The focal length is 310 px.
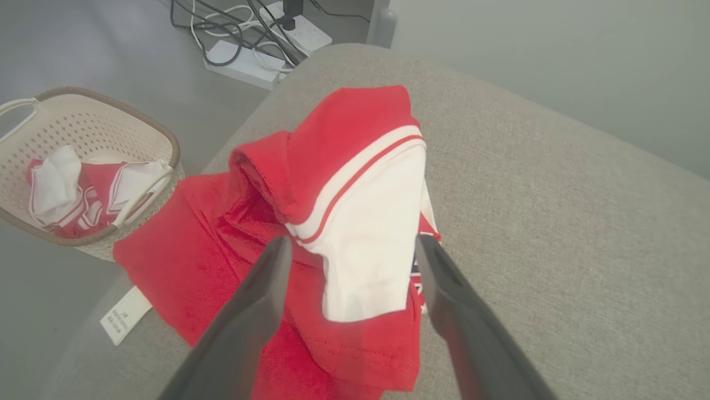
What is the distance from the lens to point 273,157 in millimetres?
143

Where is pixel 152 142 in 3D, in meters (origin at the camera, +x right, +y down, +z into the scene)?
(-0.372, -0.105, 0.583)

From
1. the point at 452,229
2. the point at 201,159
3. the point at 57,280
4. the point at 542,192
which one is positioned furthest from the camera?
the point at 201,159

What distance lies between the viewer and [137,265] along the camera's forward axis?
0.22 meters

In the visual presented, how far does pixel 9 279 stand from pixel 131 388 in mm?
616

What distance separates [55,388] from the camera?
0.18m

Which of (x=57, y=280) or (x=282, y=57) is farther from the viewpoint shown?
(x=282, y=57)

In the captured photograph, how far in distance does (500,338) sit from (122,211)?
1.791 ft

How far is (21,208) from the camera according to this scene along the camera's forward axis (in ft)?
1.68

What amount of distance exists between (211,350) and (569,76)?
0.72m

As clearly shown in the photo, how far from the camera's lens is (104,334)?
19.2 cm

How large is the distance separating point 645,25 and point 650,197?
0.37 meters

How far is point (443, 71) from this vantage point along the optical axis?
1.224 ft

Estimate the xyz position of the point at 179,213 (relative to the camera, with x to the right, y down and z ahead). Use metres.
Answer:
(-0.135, 0.010, 0.243)

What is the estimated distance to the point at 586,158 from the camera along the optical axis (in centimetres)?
30.8

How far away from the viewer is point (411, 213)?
0.652 feet

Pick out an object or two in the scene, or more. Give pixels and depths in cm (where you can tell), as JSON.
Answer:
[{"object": "basket", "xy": [171, 147]}, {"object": "grey sofa", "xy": [587, 264], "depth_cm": 23.3}]

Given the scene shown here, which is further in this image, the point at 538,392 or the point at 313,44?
the point at 313,44
